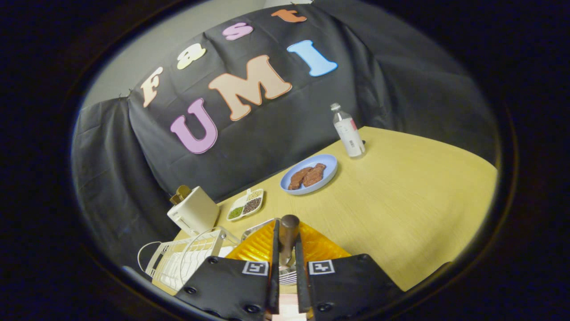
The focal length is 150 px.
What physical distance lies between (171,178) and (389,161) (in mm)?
1153

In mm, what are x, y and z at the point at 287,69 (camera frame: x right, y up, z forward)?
(-7, 560, 577)

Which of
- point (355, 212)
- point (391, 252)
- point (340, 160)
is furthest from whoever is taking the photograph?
point (340, 160)

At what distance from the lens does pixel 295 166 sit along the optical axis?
53.3 centimetres

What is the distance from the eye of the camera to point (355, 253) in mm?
162

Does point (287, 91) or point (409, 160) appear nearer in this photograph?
point (409, 160)

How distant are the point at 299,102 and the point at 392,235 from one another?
0.686 metres

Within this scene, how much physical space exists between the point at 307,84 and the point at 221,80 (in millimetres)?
455

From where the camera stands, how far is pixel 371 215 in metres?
0.214

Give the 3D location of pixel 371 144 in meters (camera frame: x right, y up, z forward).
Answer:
(0.299, 0.092, 0.461)

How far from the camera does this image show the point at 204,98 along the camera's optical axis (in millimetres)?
626

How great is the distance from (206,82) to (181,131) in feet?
1.205

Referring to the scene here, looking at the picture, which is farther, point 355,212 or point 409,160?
point 409,160

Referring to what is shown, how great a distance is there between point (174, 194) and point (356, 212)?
3.568 feet

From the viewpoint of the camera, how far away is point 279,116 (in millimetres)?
673

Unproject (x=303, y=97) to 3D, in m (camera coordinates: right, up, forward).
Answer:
(0.073, 0.381, 0.628)

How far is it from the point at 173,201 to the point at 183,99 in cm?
67.4

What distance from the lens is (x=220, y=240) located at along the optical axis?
0.244 meters

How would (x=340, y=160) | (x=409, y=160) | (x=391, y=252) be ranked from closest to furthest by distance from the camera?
(x=391, y=252) → (x=409, y=160) → (x=340, y=160)

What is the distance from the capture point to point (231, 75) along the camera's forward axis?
583 millimetres

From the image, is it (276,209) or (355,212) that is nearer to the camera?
(355,212)

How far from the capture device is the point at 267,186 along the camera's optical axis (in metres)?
0.572

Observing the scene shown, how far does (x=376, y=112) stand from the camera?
598mm
